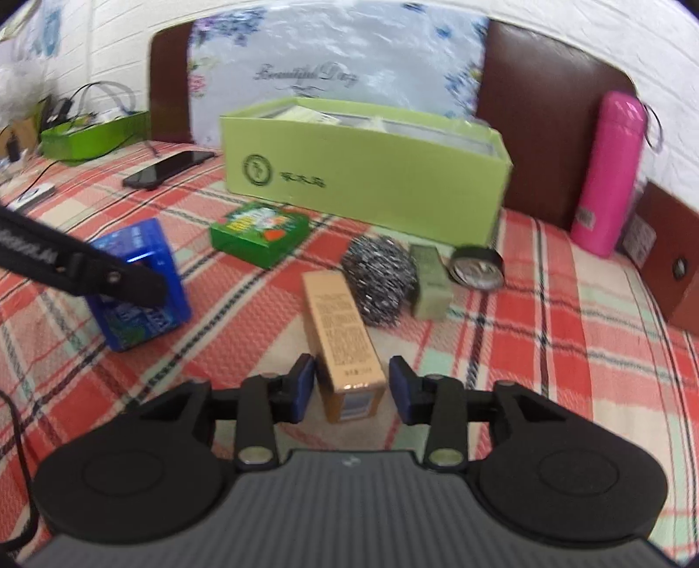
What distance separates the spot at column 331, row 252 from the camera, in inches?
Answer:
10.1 inches
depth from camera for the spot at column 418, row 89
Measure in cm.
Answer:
35.0 centimeters
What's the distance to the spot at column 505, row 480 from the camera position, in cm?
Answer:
4.6 centimeters
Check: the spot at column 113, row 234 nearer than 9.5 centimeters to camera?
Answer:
no
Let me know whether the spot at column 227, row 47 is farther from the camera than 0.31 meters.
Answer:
yes
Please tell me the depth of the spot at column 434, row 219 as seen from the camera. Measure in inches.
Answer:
10.7 inches
